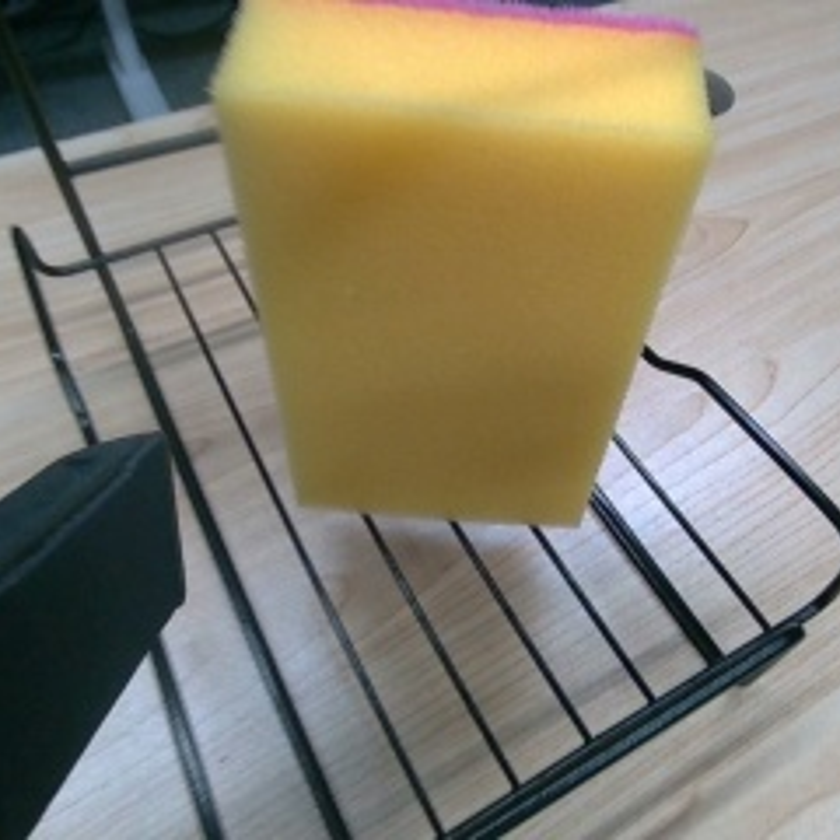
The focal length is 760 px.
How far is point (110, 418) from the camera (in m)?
0.24
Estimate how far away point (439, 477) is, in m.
0.17
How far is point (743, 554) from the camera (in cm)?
22.5
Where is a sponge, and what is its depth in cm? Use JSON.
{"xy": [467, 141], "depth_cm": 10.5}
